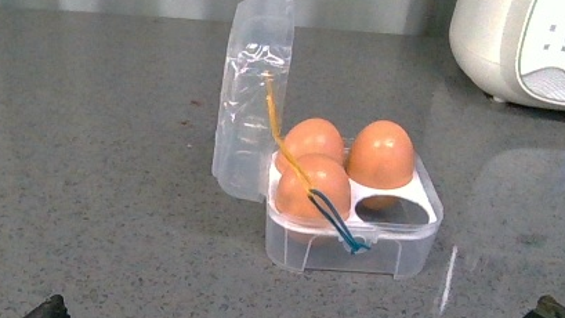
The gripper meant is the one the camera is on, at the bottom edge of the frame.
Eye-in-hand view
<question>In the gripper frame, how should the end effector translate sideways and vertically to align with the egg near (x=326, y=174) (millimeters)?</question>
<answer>right 36, down 69</answer>
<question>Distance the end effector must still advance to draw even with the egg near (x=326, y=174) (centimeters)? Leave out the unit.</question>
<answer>19.0</answer>
